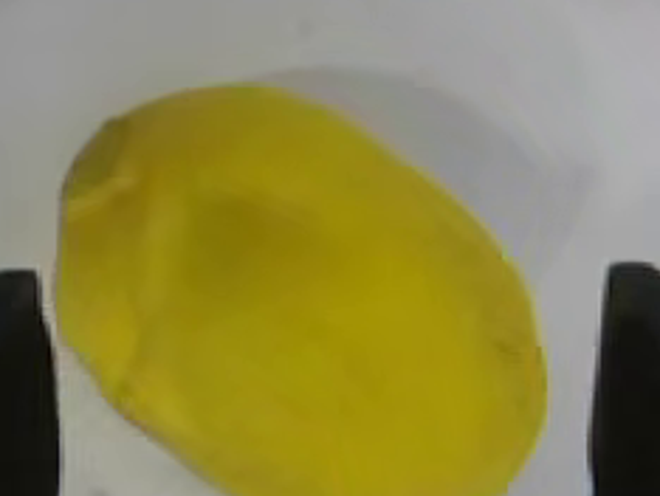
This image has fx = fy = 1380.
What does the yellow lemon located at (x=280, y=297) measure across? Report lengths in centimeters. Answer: 4.8
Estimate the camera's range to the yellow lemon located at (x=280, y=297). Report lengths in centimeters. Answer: 16.4
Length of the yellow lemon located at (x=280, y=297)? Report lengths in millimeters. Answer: 68
